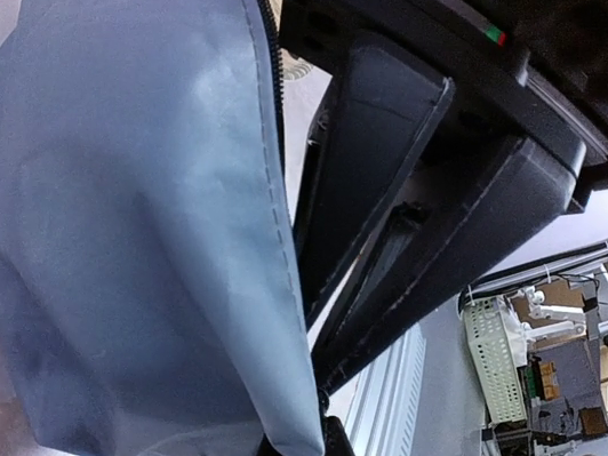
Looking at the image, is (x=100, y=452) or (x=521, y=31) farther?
(x=100, y=452)

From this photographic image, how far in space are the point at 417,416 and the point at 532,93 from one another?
43.1 centimetres

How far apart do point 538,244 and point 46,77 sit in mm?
864

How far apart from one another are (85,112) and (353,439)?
30.1 centimetres

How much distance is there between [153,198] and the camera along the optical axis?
0.066 metres

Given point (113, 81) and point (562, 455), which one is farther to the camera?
point (562, 455)

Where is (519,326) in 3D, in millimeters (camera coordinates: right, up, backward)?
(531, -240, -879)

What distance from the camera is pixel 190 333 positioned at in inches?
3.06

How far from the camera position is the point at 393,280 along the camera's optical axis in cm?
8.1

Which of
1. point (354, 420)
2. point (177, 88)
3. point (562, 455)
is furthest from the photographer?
point (562, 455)

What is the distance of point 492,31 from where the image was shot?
0.235 ft

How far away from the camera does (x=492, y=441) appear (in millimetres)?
710

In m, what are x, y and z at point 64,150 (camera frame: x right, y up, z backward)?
(-0.048, 0.016, -0.070)

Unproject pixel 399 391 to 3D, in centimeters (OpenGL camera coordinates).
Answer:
(10.0, -17.0, -39.0)

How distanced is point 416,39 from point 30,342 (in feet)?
0.430

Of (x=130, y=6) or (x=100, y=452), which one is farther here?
(x=100, y=452)

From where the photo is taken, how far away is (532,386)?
3406 mm

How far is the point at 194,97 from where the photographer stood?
0.065 metres

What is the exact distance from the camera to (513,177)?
0.072 metres

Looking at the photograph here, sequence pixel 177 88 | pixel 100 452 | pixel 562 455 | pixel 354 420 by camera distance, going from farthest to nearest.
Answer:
pixel 562 455
pixel 354 420
pixel 100 452
pixel 177 88

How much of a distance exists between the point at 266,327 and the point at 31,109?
0.070 meters

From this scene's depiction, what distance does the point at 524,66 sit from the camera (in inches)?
2.82
